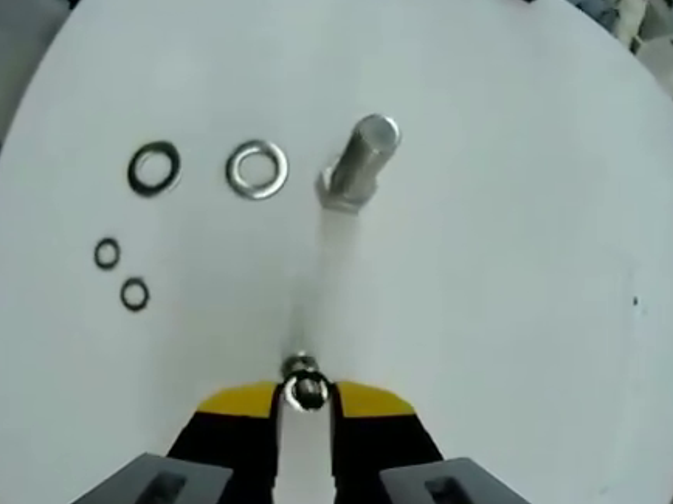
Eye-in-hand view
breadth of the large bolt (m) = 0.019
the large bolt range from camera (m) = 0.133
